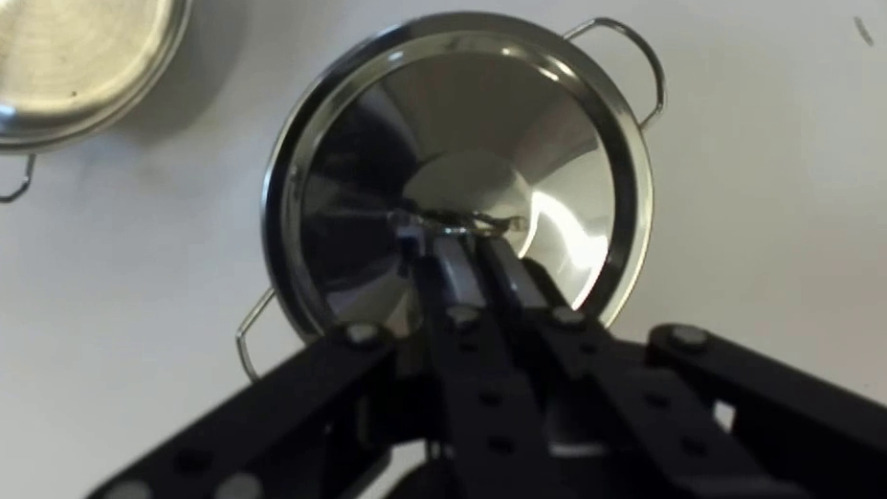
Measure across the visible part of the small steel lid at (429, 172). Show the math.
Real size ≈ 9.5 cm
Opposite edges: (266, 180), (647, 162)
Apparent size = √((647 - 266)² + (180 - 162)²) = 381 px
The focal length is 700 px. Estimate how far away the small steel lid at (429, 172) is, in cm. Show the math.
Distance = focal length · real size / apparent size = 700 · 9.5 / 381 = 17.5 cm
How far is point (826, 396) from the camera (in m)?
0.107
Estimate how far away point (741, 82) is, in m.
0.249
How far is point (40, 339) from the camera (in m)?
0.237
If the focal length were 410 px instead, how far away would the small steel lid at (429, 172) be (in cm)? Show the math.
Distance = focal length · real size / apparent size = 410 · 9.5 / 381 = 10.2 cm
